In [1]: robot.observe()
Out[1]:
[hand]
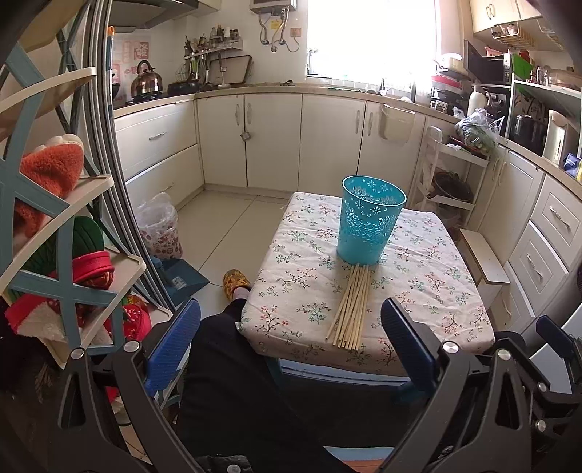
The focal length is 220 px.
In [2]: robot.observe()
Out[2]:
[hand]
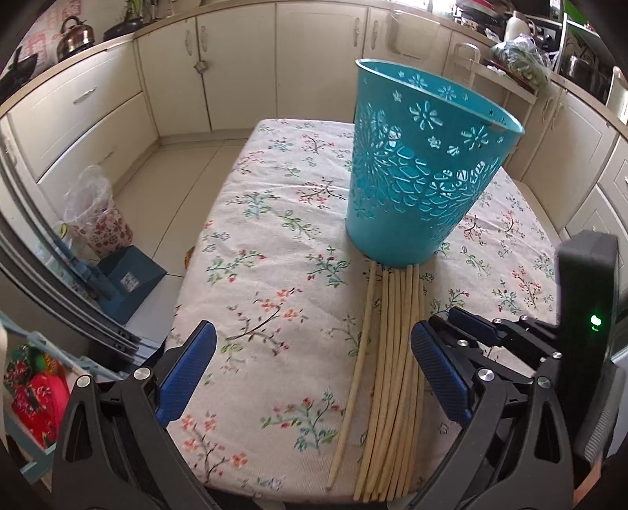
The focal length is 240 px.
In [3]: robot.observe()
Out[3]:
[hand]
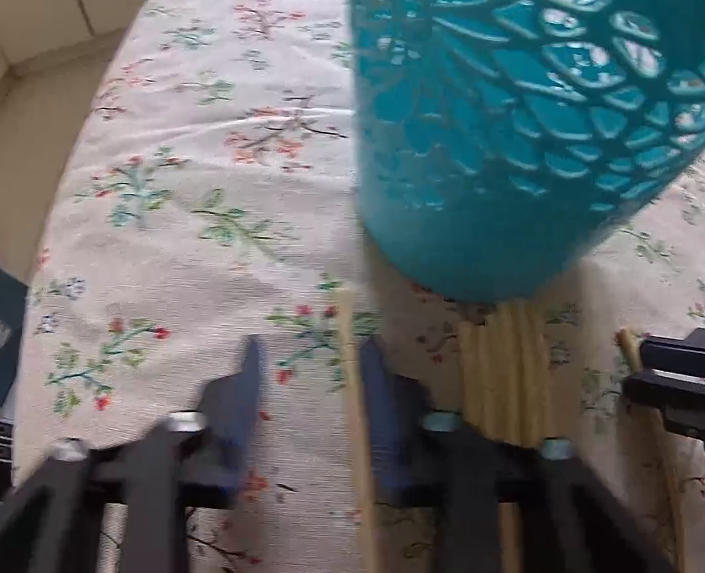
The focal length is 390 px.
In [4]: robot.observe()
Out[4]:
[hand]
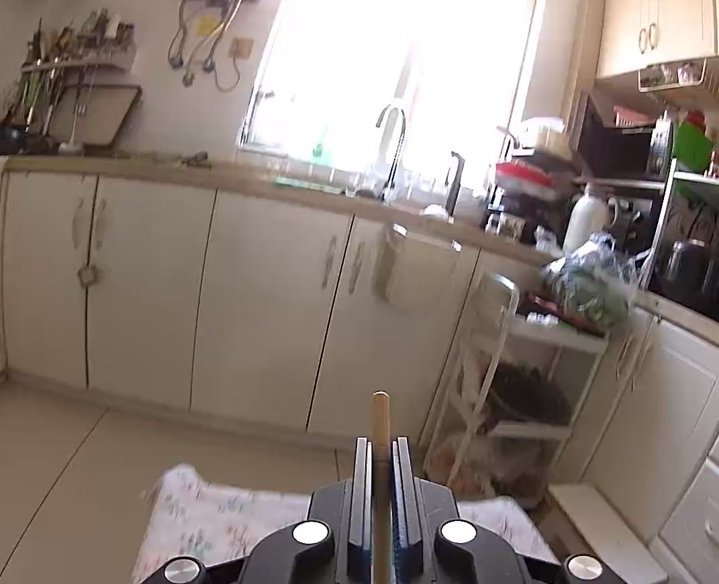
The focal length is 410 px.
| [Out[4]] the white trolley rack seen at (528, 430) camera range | 1008 millimetres |
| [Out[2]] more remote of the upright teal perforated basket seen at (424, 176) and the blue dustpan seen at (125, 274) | the blue dustpan |
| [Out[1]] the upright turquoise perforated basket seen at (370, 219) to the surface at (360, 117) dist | 1020 millimetres |
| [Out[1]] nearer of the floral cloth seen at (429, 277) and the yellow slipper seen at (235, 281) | the floral cloth |
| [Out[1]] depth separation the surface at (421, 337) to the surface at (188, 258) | 1012 millimetres |
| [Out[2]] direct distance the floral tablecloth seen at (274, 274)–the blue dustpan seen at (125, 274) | 761 millimetres |
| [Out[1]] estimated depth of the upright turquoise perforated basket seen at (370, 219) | 380 millimetres |
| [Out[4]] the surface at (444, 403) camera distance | 1172 millimetres |
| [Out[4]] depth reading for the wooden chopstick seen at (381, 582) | 94 millimetres |
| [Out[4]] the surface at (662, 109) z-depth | 1248 millimetres |
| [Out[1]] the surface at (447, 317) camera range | 332 millimetres |
